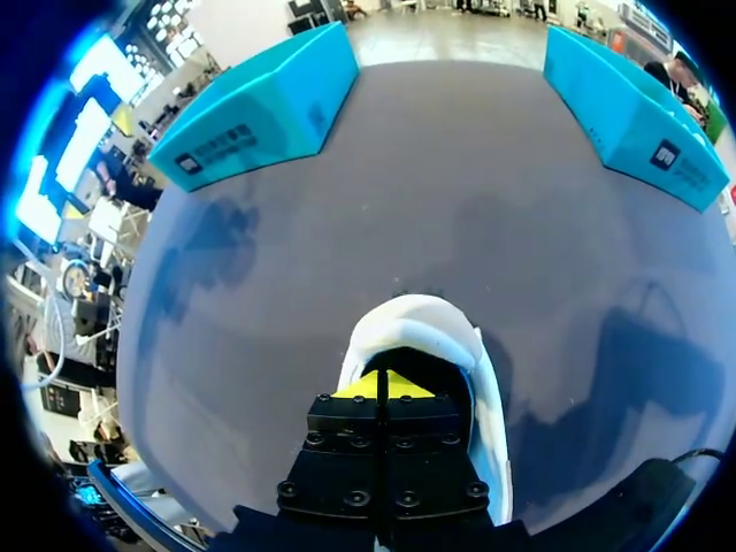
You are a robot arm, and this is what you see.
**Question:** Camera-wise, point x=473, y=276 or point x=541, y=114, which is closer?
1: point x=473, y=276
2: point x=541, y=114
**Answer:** 1: point x=473, y=276

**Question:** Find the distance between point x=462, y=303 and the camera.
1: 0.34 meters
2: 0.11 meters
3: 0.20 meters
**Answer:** 3: 0.20 meters

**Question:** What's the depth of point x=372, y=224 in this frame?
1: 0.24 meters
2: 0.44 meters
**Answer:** 1: 0.24 meters

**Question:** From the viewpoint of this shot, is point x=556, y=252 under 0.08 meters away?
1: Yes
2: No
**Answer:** 2: No

